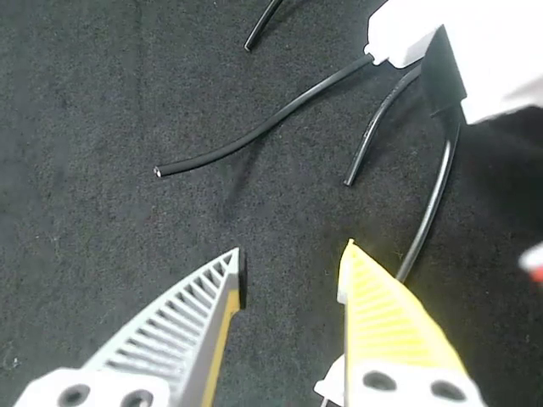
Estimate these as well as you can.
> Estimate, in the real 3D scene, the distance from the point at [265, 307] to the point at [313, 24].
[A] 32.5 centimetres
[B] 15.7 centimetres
B
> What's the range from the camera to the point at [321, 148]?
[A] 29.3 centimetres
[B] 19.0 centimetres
B
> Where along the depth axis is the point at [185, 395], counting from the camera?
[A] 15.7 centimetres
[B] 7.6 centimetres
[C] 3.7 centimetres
B
